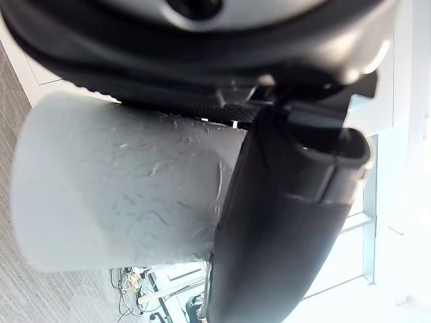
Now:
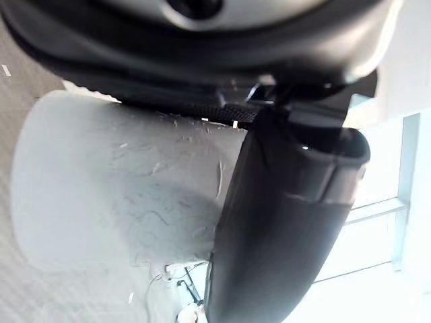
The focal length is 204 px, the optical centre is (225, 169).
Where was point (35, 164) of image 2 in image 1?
moved
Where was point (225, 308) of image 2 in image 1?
on the gripper
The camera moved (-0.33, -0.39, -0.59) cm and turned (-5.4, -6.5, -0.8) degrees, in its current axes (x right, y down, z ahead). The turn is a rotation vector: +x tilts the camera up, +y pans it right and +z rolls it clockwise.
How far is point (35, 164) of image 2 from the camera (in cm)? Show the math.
Match in image 1: it moved, so can't triangulate
Depth by eye ~ 7.4 cm
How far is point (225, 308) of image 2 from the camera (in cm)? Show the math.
Match in image 1: it moves with the camera, so can't triangulate
Depth by eye ~ 7.7 cm
